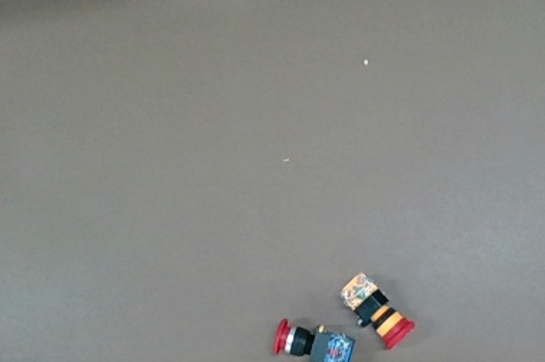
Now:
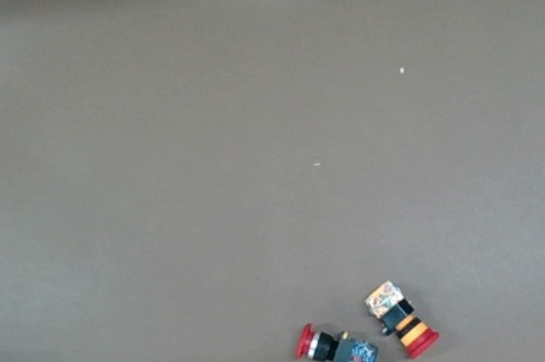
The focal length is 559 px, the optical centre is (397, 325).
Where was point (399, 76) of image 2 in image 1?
[363, 68]
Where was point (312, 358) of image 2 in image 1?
[289, 353]
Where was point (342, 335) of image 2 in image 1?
[319, 328]
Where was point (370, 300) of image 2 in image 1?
[344, 293]
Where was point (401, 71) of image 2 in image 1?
[366, 62]
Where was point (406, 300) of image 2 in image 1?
[380, 291]
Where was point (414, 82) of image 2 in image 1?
[379, 73]
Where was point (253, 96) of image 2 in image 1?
[219, 96]
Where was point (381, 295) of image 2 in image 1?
[355, 287]
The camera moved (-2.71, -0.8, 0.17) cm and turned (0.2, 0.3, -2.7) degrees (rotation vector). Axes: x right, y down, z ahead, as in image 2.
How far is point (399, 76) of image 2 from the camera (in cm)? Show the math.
Match in image 1: (363, 68)
Lens distortion: small
With the camera's turn undone = (363, 68) rotated by (-0.2, -0.3, 2.7) degrees = (372, 69)
Disparity in x = 372 − 399 = -27 px
Pixels from centre = 372 − 397 = -25 px
Depth = (focal length × move right − pixels from centre × move ahead) / disparity = (559 × (-2.71) − (-25) × 0.17) / (-27) = (-1514.89 − (-4.25)) / (-27) = -1510.64 / (-27) = 55.9 cm
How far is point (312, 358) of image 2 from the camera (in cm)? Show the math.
Match in image 1: (289, 353)
Lens distortion: small
With the camera's turn undone = (289, 353) rotated by (-0.2, -0.3, 2.7) degrees = (285, 350)
Disparity in x = 285 − 312 = -27 px
Pixels from centre = 285 − 397 = -112 px
Depth = (focal length × move right − pixels from centre × move ahead) / disparity = (559 × (-2.71) − (-112) × 0.17) / (-27) = (-1514.89 − (-19.04)) / (-27) = -1495.85 / (-27) = 55.4 cm
